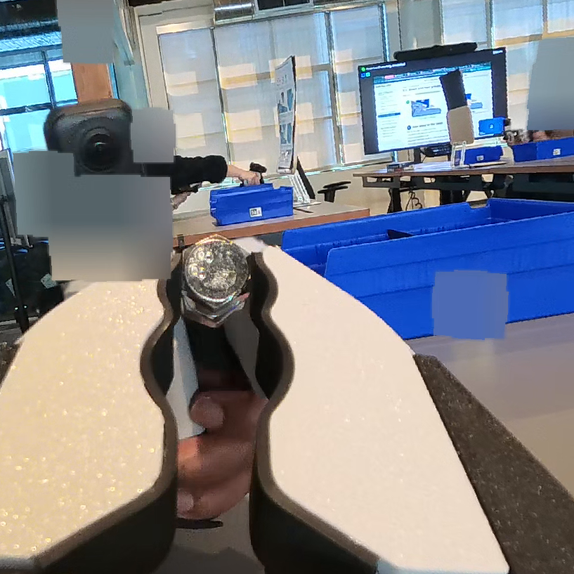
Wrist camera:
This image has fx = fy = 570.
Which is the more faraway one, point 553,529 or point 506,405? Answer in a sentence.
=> Comparing point 506,405 and point 553,529, the more distant object is point 506,405.
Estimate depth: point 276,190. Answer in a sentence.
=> The camera sees point 276,190 at a depth of 205.3 cm.
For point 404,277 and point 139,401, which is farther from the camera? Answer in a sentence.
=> Seen from the camera, of point 404,277 and point 139,401 the further one is point 404,277.
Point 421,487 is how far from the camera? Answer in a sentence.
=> The z-distance from the camera to point 421,487 is 7.6 cm.
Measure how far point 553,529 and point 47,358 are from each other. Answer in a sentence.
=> The estimated distance from point 47,358 to point 553,529 is 7.4 cm.
